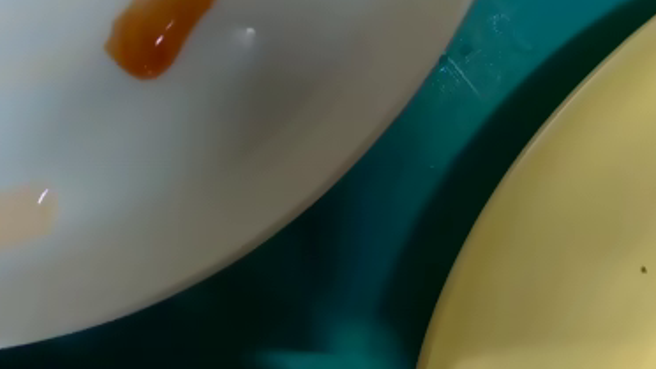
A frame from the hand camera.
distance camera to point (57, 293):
10 cm
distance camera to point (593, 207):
10 cm
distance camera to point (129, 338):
11 cm
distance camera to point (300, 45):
9 cm
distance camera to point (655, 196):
10 cm
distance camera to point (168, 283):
9 cm
